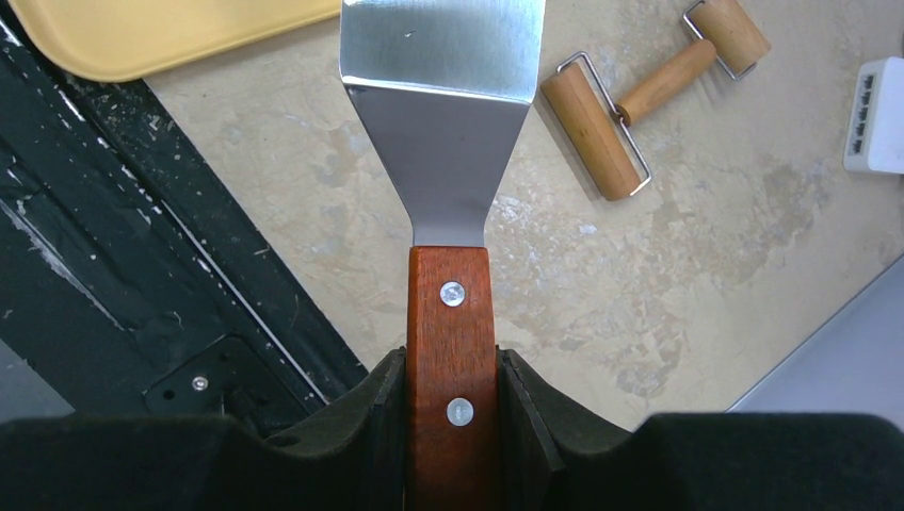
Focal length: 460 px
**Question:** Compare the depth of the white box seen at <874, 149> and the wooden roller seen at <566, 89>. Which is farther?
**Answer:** The white box.

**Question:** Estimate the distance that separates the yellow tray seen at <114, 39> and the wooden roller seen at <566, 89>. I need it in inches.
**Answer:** 11.0 inches.

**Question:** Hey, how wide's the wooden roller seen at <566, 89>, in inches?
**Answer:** 1.1 inches.

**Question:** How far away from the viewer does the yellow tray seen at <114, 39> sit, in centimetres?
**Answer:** 26.1 centimetres.

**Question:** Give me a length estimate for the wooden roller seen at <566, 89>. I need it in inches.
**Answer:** 4.1 inches.

